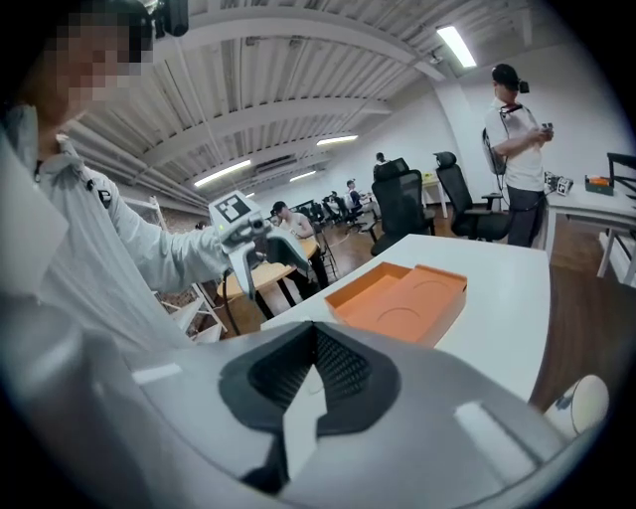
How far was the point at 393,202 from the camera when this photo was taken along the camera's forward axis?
1356mm

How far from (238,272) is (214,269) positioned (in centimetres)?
16.9

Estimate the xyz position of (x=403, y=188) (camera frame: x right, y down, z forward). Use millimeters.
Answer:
(823, -609, 1264)

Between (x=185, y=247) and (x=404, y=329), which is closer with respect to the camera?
(x=404, y=329)

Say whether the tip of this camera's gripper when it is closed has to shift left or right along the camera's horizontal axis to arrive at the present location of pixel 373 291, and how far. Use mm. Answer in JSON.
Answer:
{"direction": "right", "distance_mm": 182}

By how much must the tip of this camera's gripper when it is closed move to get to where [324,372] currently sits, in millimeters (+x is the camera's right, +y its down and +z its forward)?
(11, 33, -16)

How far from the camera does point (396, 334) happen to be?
0.222m

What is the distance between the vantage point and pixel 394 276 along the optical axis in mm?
472

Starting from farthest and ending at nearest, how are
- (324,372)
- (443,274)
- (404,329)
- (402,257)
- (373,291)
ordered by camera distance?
(402,257), (373,291), (443,274), (404,329), (324,372)

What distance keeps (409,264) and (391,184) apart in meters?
1.146

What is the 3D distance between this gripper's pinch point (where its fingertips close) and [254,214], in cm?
22.1

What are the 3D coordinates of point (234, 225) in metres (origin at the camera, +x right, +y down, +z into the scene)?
(-0.140, -0.044, 0.229)

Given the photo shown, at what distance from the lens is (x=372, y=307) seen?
0.307 m

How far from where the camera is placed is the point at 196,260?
311 millimetres

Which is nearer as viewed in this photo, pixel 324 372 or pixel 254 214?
pixel 324 372

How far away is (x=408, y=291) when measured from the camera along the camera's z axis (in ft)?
0.982

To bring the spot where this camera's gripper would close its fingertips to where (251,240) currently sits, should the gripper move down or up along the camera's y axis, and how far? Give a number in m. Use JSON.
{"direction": "up", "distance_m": 0.074}

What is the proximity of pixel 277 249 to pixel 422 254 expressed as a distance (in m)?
0.543

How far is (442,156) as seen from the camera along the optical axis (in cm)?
109.4

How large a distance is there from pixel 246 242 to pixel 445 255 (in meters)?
0.627

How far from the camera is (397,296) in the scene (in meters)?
0.302

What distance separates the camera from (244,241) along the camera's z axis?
0.817 feet

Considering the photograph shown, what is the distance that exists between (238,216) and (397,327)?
34.4cm

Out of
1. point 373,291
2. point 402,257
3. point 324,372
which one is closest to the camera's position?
point 324,372

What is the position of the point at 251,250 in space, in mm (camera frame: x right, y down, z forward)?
(-119, -3, 256)

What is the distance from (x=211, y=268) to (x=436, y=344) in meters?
0.529
